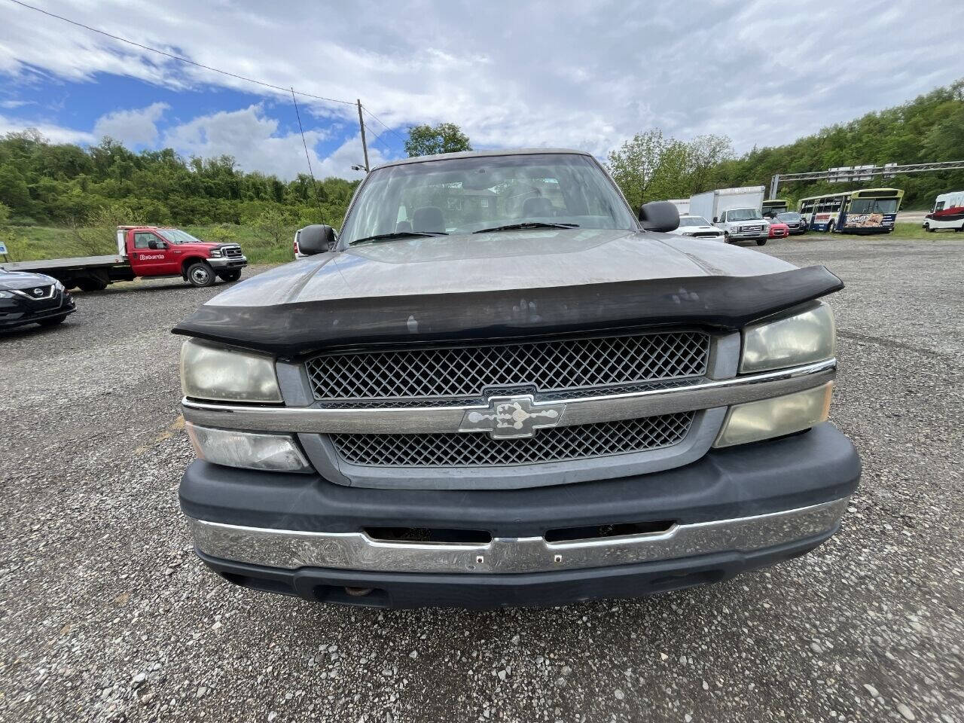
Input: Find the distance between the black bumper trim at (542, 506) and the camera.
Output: I'd say 1.42 m.
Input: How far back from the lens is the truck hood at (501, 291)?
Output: It's about 1.41 m away.
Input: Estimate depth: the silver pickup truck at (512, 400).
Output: 1.42 m or so.
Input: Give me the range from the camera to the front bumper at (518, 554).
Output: 1.43 m.
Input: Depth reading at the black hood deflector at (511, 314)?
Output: Approximately 1.37 m.
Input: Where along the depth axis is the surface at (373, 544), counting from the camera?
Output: 1.45 m, roughly.
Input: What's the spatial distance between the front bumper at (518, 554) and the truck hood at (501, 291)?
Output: approx 0.73 m
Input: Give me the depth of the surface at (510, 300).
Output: That's 1.39 m.
